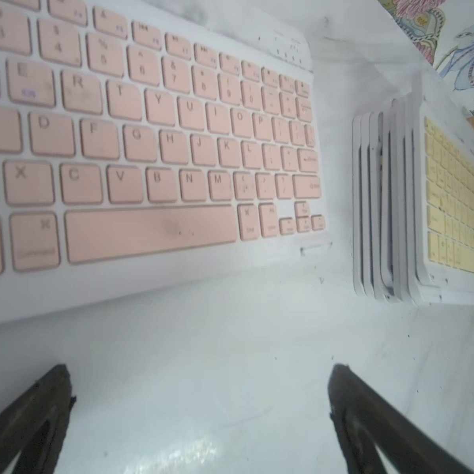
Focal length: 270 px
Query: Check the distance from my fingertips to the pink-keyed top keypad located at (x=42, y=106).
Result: approx. 11 cm
